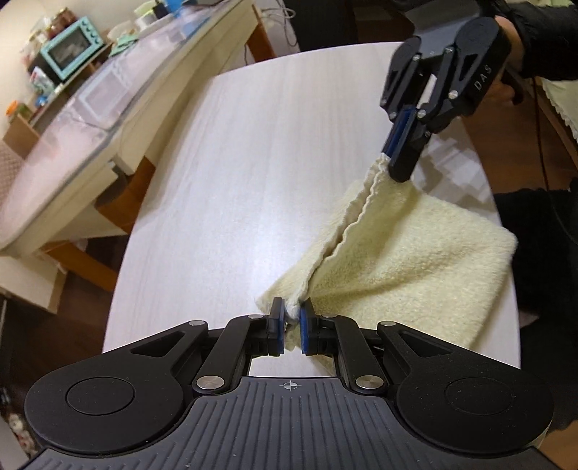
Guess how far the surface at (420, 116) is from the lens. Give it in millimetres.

Roughly 150 millimeters.

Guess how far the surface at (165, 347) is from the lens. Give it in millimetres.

Roughly 77 millimeters.

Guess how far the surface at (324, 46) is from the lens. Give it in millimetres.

Roughly 967 millimeters.

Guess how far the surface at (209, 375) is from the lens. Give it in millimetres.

Roughly 62 millimeters.

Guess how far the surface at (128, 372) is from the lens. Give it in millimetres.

Roughly 57 millimeters.

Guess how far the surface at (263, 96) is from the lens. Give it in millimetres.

Roughly 334 millimeters.

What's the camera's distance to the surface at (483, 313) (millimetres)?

About 143 millimeters.

